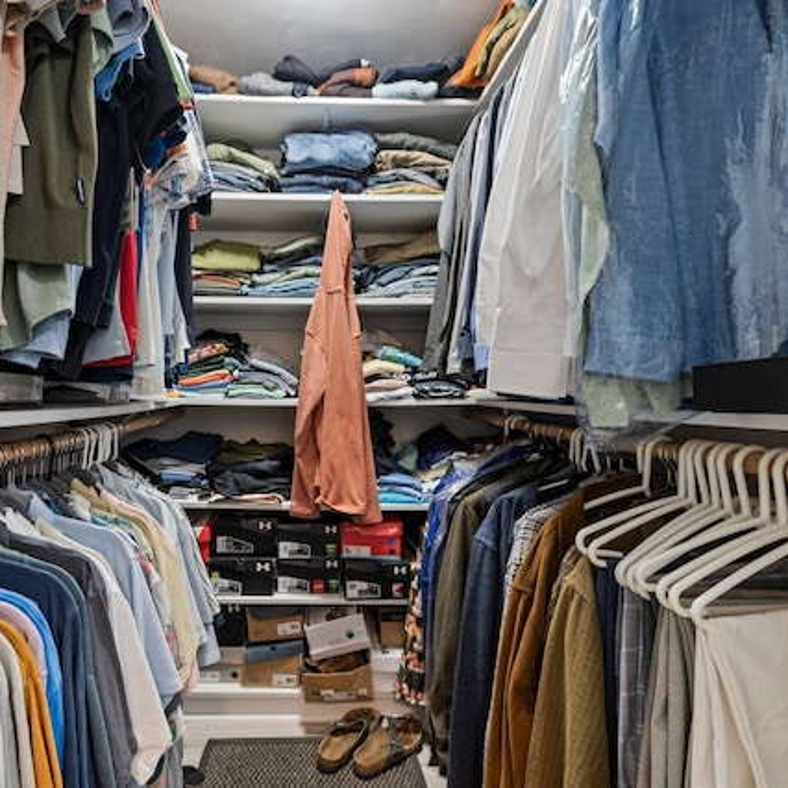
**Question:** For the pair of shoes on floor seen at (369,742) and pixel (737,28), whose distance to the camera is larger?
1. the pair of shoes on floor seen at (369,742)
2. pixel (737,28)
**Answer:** 1. the pair of shoes on floor seen at (369,742)

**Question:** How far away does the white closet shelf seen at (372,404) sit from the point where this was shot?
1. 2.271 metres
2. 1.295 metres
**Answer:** 1. 2.271 metres

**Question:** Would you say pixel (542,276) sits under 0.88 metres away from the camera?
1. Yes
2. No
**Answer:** 2. No

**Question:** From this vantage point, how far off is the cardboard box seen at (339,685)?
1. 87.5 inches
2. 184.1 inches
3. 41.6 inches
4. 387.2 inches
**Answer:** 1. 87.5 inches

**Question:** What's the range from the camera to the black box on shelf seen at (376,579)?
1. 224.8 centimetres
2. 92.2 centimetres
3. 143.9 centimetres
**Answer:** 1. 224.8 centimetres

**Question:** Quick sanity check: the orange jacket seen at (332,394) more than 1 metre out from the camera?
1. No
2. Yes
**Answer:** 2. Yes

